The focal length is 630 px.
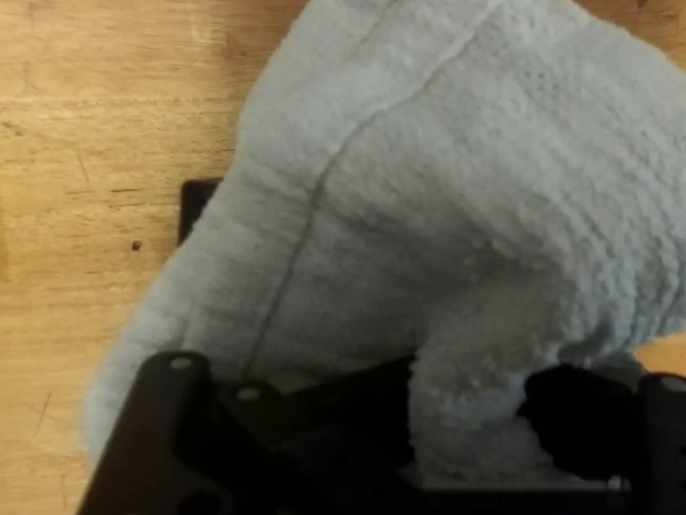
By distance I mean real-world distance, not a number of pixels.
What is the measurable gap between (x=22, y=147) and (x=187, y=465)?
0.209 meters

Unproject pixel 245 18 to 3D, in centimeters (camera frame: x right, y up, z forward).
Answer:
(-4.1, 10.1, 26.4)

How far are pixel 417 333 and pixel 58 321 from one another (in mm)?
185

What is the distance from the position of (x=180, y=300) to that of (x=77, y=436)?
0.161 metres

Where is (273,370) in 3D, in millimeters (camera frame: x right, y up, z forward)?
(-17, -28, 153)

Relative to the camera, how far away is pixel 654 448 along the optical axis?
0.317 feet

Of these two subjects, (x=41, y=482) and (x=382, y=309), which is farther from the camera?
(x=41, y=482)

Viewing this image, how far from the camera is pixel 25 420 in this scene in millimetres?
270

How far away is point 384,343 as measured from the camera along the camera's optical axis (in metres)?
0.147

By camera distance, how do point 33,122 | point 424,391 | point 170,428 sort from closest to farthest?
point 170,428, point 424,391, point 33,122

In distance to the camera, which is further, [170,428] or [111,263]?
[111,263]

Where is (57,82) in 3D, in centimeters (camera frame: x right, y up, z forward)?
(-11.8, 7.3, 25.6)

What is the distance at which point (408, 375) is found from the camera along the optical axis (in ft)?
0.418

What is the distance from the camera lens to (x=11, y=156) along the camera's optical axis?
0.841 feet

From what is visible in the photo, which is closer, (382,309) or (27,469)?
(382,309)

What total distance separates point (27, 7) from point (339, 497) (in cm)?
24.8

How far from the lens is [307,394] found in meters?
0.121

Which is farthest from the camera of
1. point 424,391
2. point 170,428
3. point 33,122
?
point 33,122

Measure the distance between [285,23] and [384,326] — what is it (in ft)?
0.554

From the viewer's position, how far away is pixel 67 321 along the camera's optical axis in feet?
0.877

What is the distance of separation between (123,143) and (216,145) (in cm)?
3.9

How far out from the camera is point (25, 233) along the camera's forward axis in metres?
0.261

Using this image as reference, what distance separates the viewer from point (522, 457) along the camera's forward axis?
12.8cm
